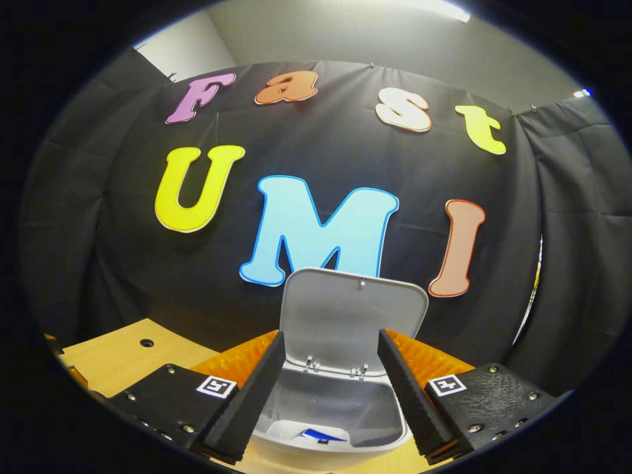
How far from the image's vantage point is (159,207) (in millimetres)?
521

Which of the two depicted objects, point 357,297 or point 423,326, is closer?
point 357,297

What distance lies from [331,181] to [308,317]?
367 mm

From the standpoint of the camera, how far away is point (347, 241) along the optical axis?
1.521 ft

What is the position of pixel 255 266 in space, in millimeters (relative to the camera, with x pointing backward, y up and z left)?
(-486, -80, 148)

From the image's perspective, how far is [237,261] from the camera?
504mm

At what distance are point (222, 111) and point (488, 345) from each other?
4.259 ft

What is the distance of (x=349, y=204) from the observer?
0.475 m

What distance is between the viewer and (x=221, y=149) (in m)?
0.526

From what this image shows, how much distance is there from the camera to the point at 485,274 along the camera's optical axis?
18.15 inches

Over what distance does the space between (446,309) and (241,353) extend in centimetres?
57.5

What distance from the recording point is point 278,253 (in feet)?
1.576

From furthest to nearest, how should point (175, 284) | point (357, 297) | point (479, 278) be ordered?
point (175, 284) → point (479, 278) → point (357, 297)

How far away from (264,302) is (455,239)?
21.00 inches

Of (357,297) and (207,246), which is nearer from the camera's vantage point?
(357,297)

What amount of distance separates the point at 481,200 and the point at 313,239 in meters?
0.506

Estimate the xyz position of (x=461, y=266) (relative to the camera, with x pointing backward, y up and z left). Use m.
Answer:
(-0.461, -0.090, -0.395)

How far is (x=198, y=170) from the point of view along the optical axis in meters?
0.527

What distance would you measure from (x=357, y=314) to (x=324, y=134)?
0.510m

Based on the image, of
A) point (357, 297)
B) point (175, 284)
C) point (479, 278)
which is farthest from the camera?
point (175, 284)

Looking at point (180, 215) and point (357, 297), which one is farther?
point (180, 215)

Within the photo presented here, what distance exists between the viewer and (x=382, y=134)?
1.632ft

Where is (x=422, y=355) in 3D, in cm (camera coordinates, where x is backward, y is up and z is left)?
(-9.3, -8.0, -6.2)
